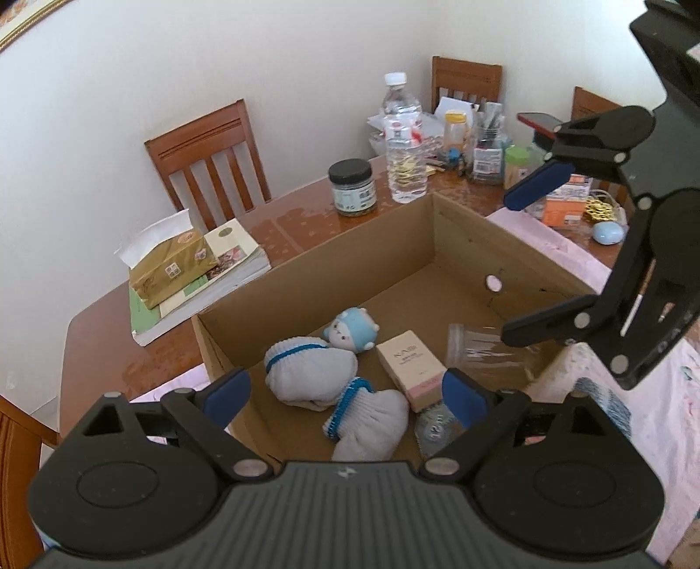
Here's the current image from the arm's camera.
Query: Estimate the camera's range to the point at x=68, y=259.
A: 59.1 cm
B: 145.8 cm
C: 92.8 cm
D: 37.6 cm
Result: C: 92.8 cm
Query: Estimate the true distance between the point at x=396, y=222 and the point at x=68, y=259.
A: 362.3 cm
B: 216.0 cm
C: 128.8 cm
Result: C: 128.8 cm
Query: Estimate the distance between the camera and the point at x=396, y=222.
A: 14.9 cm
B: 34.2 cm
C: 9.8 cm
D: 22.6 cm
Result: B: 34.2 cm
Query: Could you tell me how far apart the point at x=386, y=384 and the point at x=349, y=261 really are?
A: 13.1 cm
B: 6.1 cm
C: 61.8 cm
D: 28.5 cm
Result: A: 13.1 cm
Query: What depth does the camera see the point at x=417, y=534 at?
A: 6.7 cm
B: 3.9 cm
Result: B: 3.9 cm
